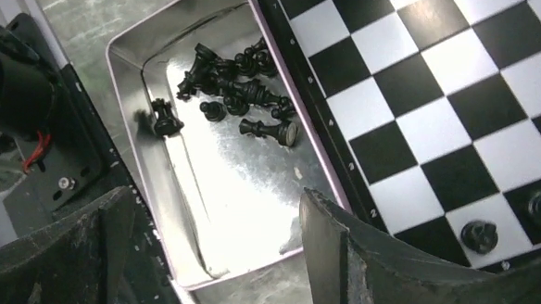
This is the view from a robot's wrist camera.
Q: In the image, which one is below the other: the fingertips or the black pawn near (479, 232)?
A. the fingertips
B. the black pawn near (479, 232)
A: B.
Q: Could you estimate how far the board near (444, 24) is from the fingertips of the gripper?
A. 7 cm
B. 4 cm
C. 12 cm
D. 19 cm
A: D.
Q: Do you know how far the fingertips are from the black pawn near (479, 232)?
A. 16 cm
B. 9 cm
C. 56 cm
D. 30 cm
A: A.
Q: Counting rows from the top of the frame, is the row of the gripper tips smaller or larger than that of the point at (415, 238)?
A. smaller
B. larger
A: A.
